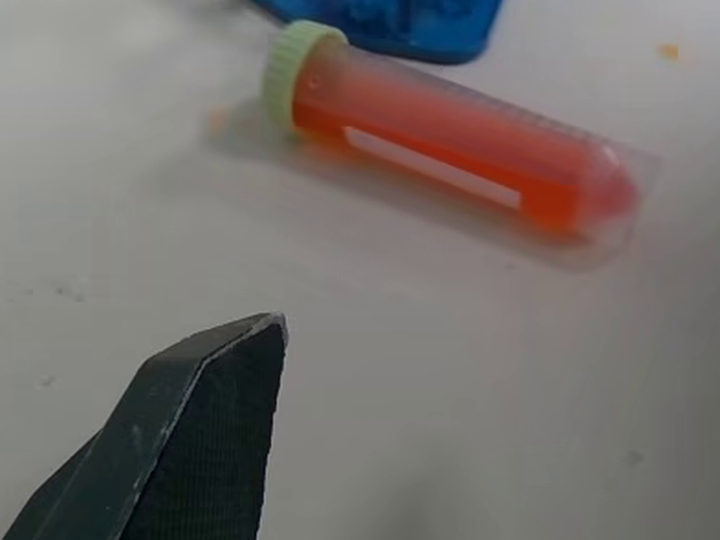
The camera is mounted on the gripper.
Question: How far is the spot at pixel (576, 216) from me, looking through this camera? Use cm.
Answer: That's 19.0 cm.

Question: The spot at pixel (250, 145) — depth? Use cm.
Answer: It's roughly 23.3 cm from the lens.

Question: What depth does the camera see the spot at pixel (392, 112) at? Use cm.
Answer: The spot at pixel (392, 112) sits about 20.8 cm away.

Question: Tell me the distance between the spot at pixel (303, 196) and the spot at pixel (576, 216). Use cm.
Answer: Roughly 7.9 cm.

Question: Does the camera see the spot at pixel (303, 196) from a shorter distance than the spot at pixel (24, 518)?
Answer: No.

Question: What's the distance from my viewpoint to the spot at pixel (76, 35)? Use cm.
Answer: That's 28.2 cm.

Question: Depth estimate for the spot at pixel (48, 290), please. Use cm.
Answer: About 19.4 cm from the camera.

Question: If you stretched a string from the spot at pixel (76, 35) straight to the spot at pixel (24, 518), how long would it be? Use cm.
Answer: Around 25.5 cm, point to point.

